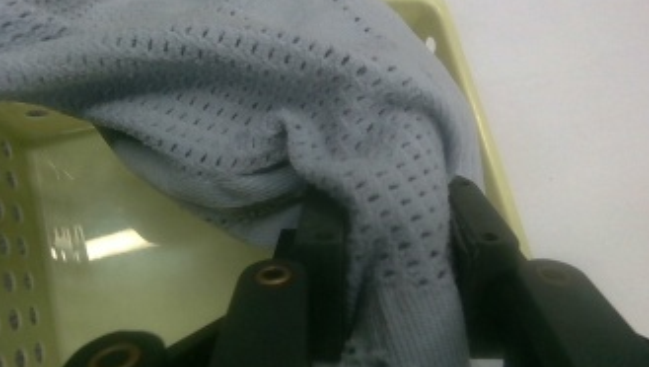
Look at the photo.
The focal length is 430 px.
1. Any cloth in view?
Yes.
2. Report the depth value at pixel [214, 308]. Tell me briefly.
The depth is 22.3 centimeters.
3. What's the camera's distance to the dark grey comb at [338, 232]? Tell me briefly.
This photo doesn't show any dark grey comb.
